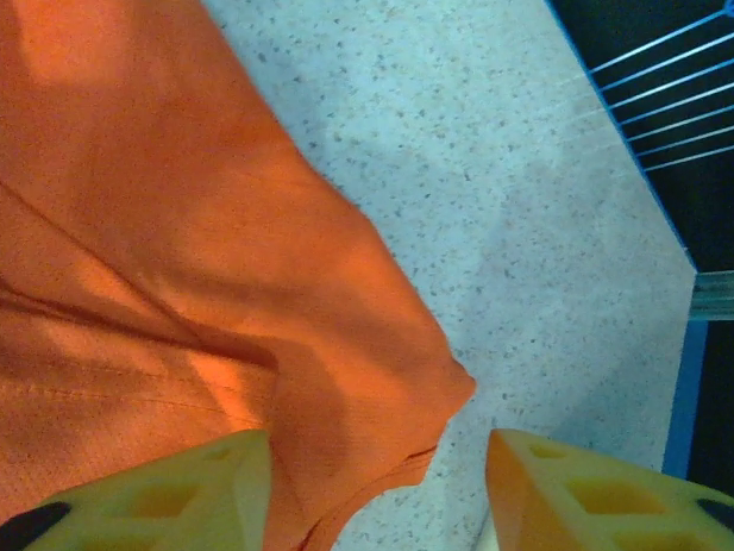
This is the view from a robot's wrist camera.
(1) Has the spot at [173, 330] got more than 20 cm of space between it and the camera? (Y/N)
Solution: N
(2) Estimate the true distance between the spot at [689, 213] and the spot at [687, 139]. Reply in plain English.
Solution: Measured point to point, the spot at [689, 213] and the spot at [687, 139] are 8.8 cm apart.
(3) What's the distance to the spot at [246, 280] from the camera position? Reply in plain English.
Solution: The estimated depth of the spot at [246, 280] from the camera is 15.9 cm.
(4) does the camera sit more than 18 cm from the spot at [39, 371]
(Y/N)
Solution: N
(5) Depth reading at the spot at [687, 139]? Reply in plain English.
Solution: From the look of it, the spot at [687, 139] is 37.6 cm from the camera.
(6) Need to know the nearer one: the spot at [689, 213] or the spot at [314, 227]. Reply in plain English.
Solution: The spot at [689, 213] and the spot at [314, 227] differ in depth, and the closer of them is the spot at [314, 227].
